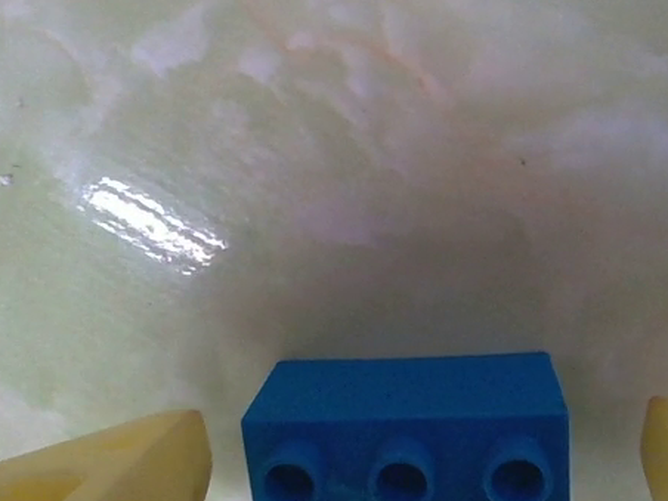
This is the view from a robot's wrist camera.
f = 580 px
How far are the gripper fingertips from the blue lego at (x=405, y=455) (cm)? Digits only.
1.4
